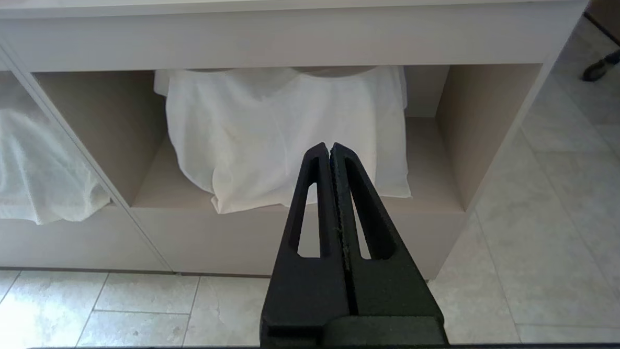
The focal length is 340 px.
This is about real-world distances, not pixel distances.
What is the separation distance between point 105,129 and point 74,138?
0.295ft

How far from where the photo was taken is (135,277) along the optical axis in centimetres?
114.3

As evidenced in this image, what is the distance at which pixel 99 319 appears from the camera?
3.500ft

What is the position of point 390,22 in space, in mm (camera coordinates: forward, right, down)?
(465, 109, -207)

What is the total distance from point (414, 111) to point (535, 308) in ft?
2.330

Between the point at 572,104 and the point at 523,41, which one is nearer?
the point at 523,41

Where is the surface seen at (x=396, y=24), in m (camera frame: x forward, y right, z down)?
(0.468, 0.118, -0.205)

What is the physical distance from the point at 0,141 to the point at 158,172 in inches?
14.13

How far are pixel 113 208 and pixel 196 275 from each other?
1.328ft

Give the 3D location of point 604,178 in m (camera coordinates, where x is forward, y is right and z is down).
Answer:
(1.319, 1.118, 0.016)

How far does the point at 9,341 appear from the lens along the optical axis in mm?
1039

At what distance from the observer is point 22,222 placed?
913 millimetres

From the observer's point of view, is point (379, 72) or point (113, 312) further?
point (113, 312)

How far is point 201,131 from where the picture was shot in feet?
2.472

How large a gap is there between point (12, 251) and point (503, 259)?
159.7 centimetres

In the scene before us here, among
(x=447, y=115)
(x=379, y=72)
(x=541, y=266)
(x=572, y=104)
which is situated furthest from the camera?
(x=572, y=104)

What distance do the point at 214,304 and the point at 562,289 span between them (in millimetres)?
1101

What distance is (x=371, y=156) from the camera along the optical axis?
74.0cm

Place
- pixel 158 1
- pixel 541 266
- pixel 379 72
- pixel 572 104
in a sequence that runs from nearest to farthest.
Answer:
pixel 158 1, pixel 379 72, pixel 541 266, pixel 572 104

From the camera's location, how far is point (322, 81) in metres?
0.649

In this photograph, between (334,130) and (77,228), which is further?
(77,228)

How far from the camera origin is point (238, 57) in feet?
1.691

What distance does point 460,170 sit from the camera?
82.9 cm
